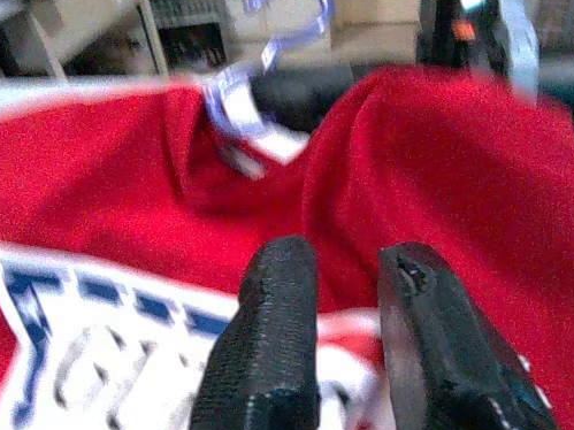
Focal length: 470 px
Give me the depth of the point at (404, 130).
Somewhere near 4.9 in.
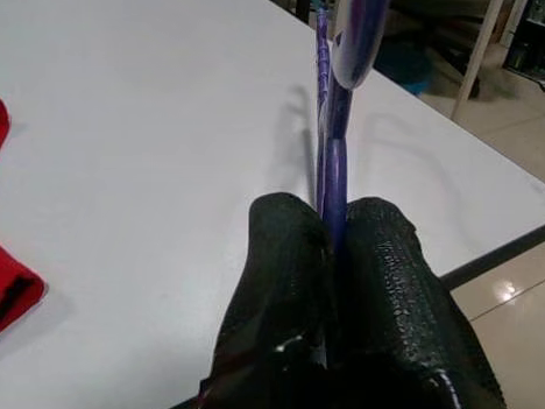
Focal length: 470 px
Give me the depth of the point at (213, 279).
Somewhere near 7.8 in.
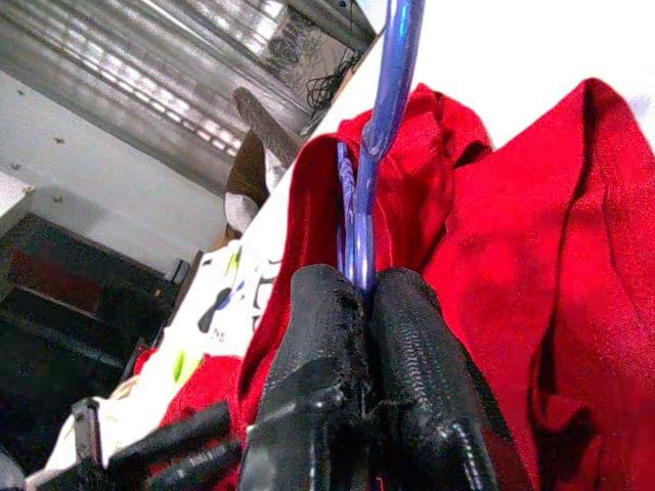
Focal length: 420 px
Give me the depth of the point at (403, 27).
Somewhere near 2.7 in.
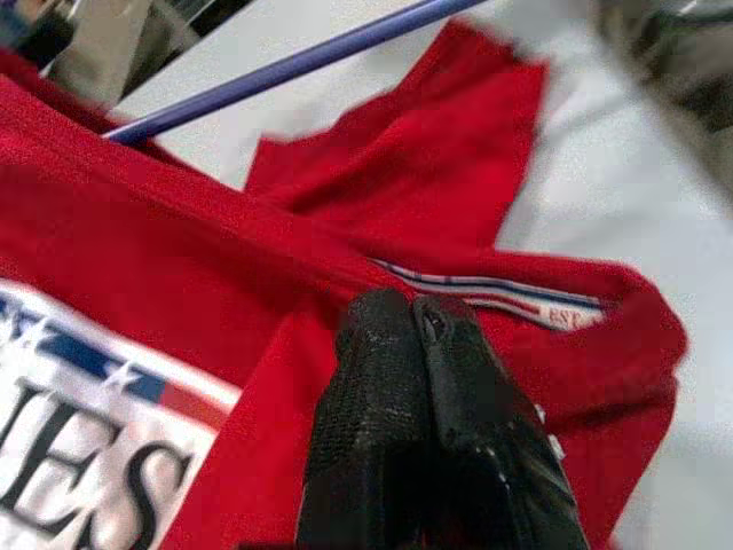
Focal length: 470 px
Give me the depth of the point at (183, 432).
Somewhere near 6.7 in.
